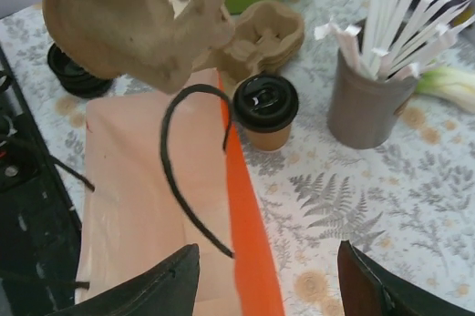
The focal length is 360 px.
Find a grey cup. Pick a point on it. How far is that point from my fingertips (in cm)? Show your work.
Where the fingertips would meet: at (268, 252), depth ≈ 14.9 cm
Grey cup: at (366, 108), depth ≈ 46.1 cm
Forward = object depth − fingertip depth = 46.1 − 14.9 = 31.2 cm
Right of the fingertips ≈ 12.3 cm
Down from the fingertips ≈ -14.5 cm
Distance = √(forward² + right² + down²) = √(31.2² + 12.3² + (-14.5)²) = 36.5 cm
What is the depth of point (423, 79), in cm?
54.6
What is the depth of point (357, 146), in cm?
54.8
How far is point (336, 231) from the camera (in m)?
0.51
